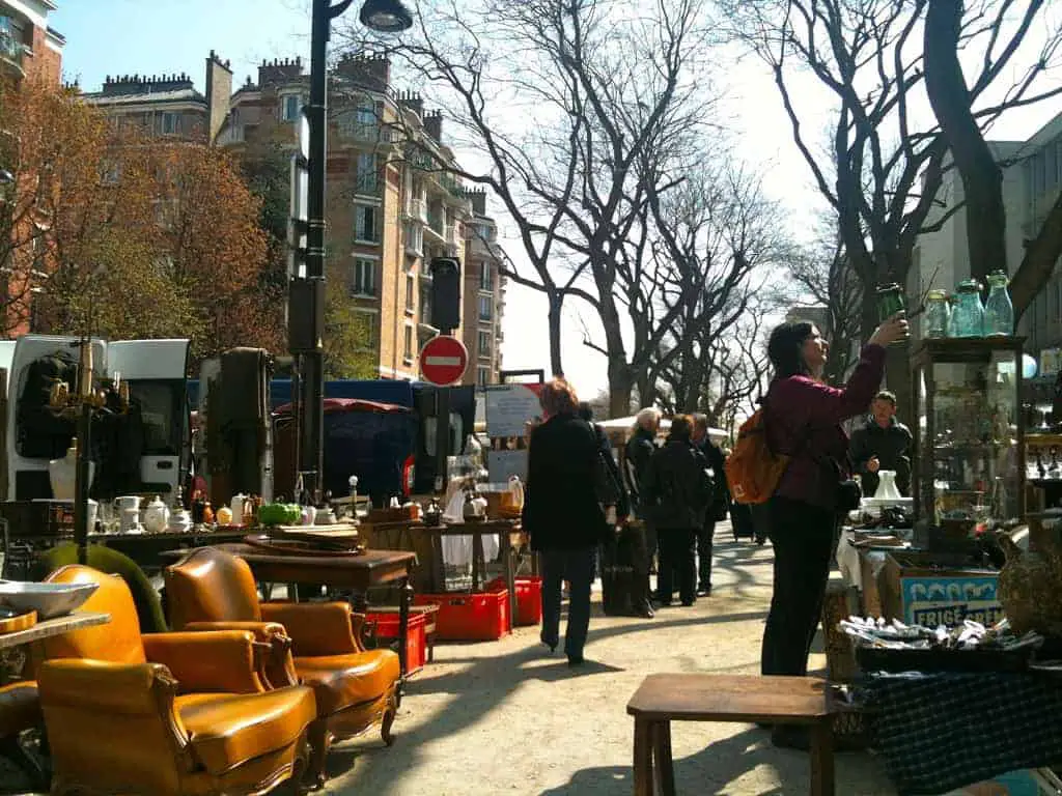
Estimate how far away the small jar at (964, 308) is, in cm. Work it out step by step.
Edges: (967, 280), (966, 337)
Actual size ~ 27.5 cm
Size in pixels = sqrt((967 - 966)**2 + (337 - 280)**2) = 57 px
Focal length ~ 1240 px
Distance from the camera = focal length * actual size / size in pixels = 1240 * 27.5 / 57 = 598.2 cm
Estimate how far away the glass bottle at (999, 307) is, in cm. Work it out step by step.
Edges: (999, 270), (999, 335)
Actual size ~ 31.4 cm
Size in pixels = 335 - 270 = 65 px
Distance from the camera = focal length * actual size / size in pixels = 1240 * 31.4 / 65 = 599.0 cm
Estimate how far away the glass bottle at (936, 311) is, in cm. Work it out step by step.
Edges: (936, 289), (936, 338)
Actual size ~ 23.8 cm
Size in pixels = 338 - 289 = 49 px
Distance from the camera = focal length * actual size / size in pixels = 1240 * 23.8 / 49 = 602.3 cm
